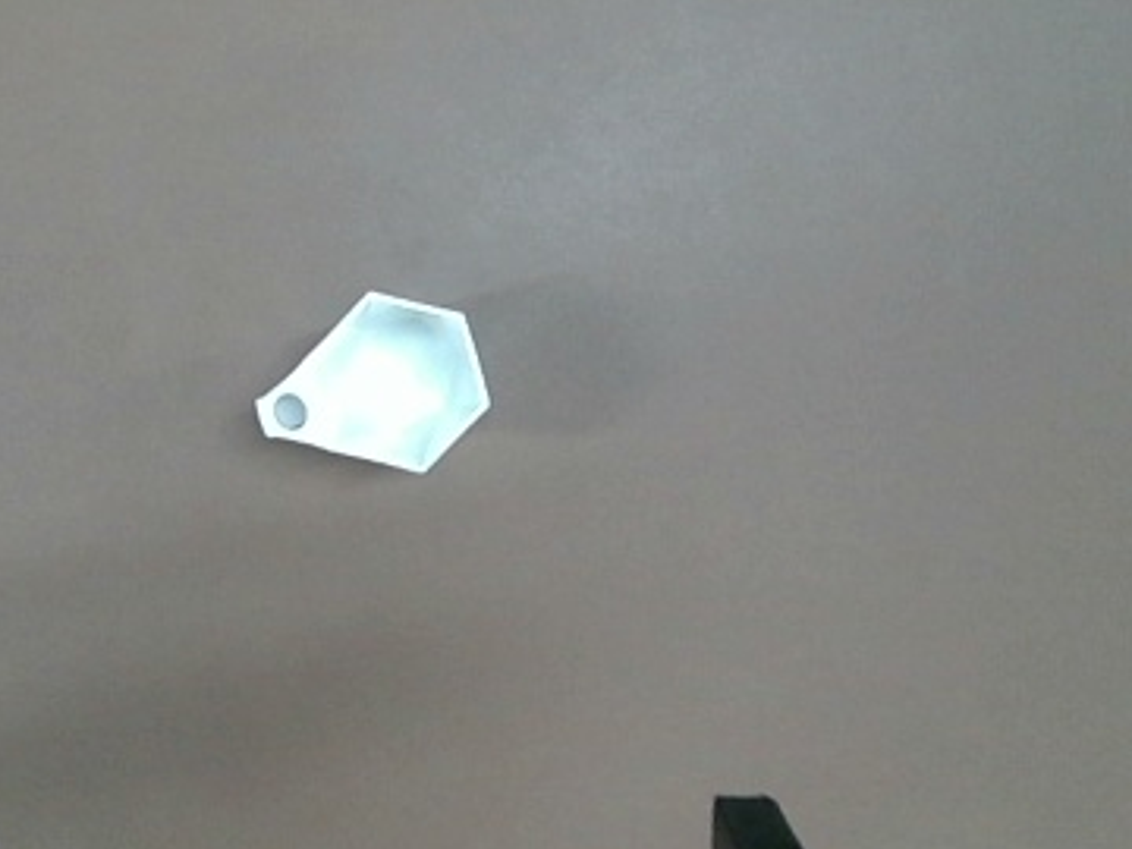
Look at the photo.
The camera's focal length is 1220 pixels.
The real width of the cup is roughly 9.9 cm.
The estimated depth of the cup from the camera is 63.0 cm.
